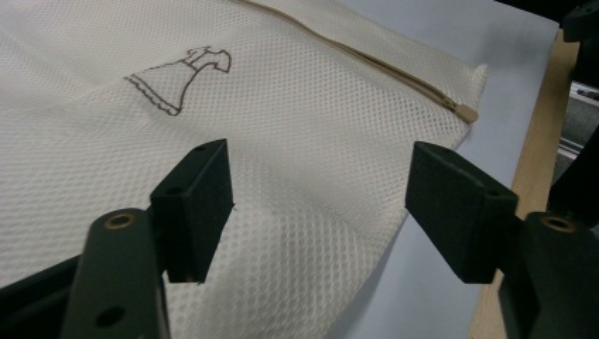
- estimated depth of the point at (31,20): 269 millimetres
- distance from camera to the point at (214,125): 210 millimetres
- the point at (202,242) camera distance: 81 millimetres
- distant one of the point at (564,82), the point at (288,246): the point at (564,82)
